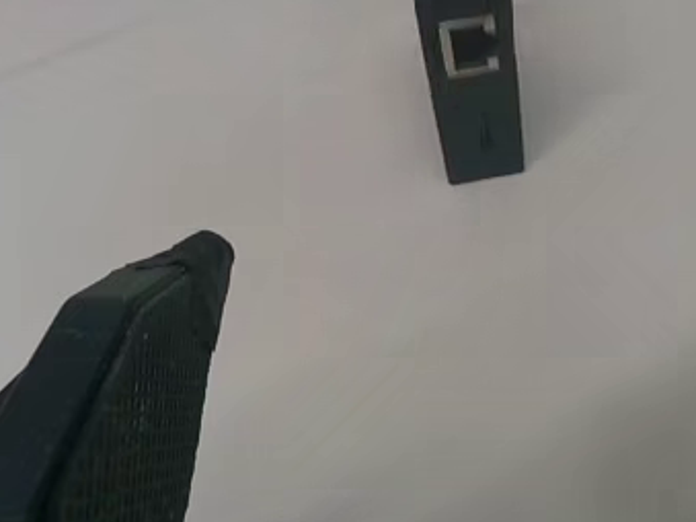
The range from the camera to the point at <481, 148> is one hundred eighty-eight millimetres.
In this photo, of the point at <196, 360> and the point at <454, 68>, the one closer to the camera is the point at <196, 360>.
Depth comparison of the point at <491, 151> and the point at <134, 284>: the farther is the point at <491, 151>.
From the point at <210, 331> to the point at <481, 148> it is one hundred six millimetres.
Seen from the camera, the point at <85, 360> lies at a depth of seventy-one millimetres.
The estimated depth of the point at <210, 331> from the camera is one hundred millimetres.
